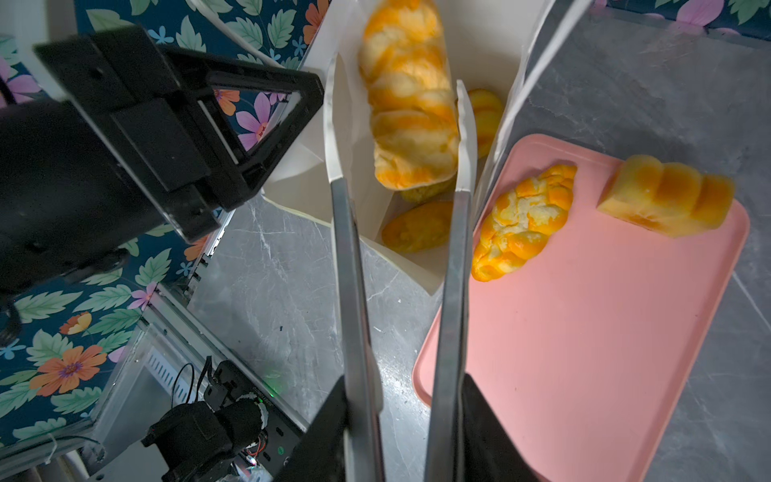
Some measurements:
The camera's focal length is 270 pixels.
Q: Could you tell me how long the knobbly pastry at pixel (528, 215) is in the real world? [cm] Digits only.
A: 18.5
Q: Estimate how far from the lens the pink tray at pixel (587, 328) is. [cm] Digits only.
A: 33.5
